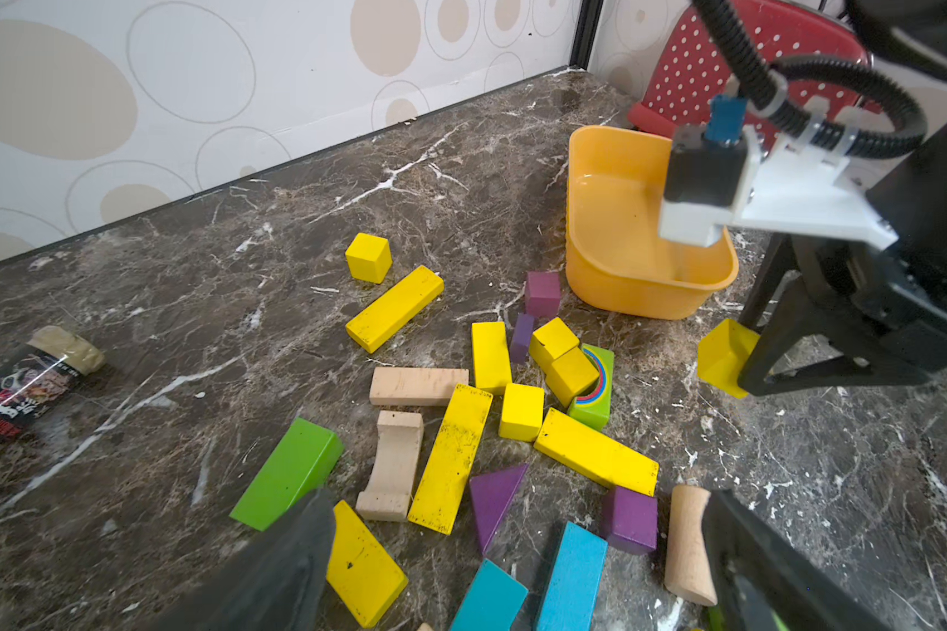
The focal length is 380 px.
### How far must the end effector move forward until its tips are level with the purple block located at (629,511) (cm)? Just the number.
9.8

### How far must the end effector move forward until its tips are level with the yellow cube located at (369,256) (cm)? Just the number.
26.3

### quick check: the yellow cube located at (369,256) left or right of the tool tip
left

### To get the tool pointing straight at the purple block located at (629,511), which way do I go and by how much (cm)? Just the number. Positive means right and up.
(7.3, -14.2)

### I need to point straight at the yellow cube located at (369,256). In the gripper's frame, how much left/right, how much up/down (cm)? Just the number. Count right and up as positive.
(-13.8, -3.8)

